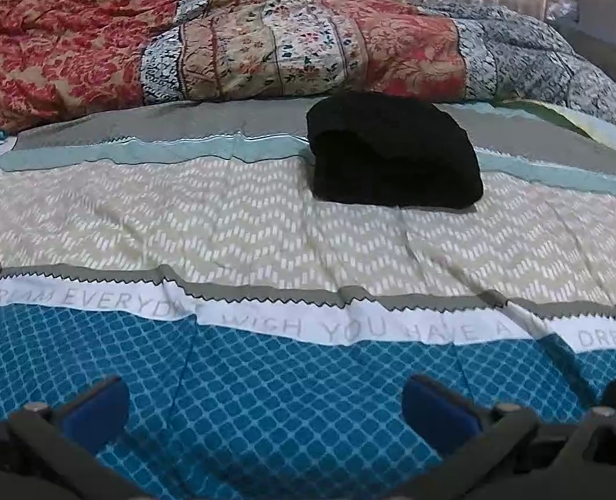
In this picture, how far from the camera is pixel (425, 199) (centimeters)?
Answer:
49.2
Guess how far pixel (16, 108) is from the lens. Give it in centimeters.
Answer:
68.8
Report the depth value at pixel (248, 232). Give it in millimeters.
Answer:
440
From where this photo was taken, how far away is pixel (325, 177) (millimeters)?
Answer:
491
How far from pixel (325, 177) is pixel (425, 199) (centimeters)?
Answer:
11.9
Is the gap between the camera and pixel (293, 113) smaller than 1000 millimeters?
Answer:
yes
